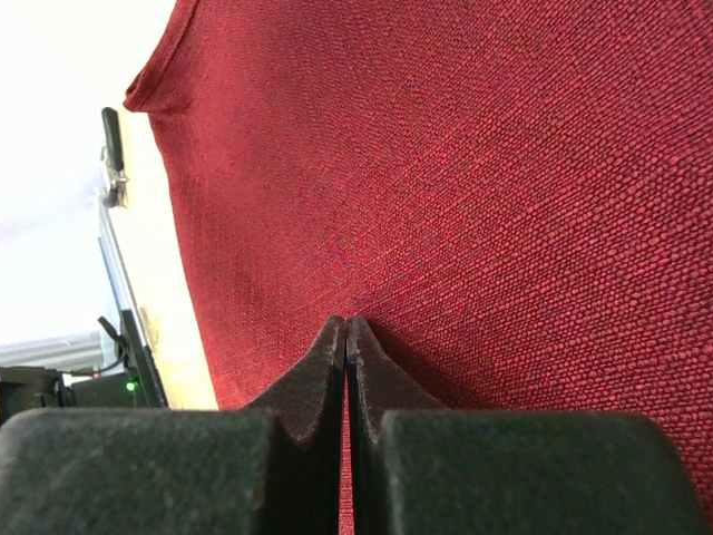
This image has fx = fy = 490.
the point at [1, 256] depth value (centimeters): 62.4
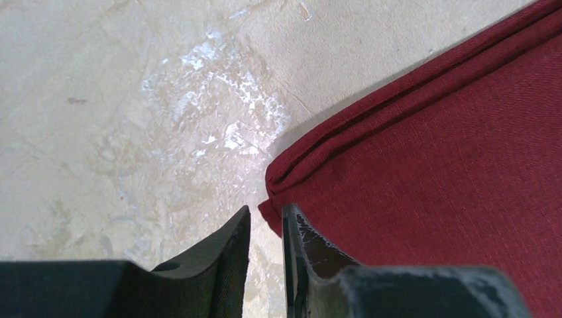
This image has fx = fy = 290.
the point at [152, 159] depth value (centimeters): 19.4
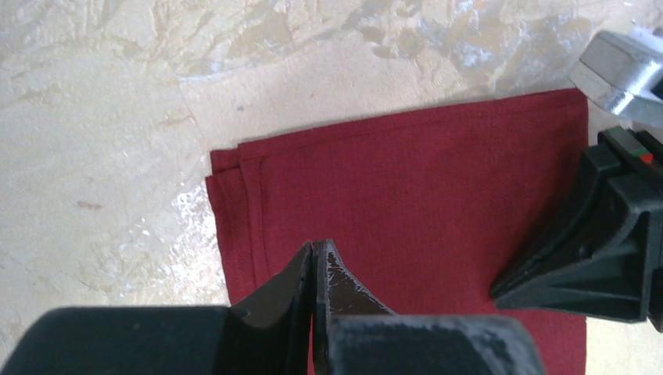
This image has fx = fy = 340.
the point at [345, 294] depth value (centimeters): 8.7
